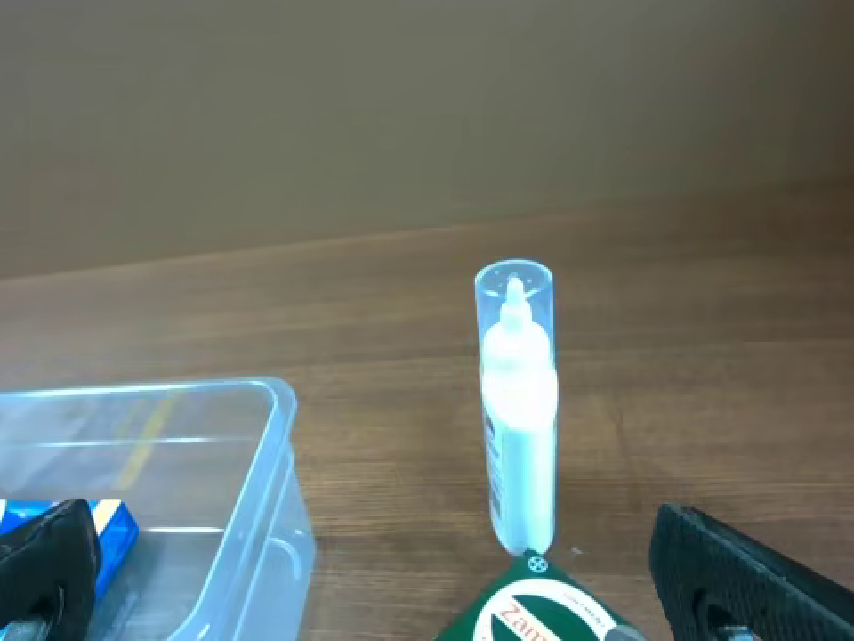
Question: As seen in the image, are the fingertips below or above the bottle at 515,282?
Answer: In the image, the fingertips are below the bottle at 515,282.

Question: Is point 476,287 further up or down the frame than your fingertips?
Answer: Point 476,287 is further up in the frame.

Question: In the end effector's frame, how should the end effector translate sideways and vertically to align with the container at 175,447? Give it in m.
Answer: Move the gripper 0.111 m left and 0.112 m down.

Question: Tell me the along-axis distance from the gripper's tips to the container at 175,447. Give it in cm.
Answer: 16.9 cm from the fingertips.

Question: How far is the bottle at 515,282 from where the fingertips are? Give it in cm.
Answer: The gap is 13.3 cm.

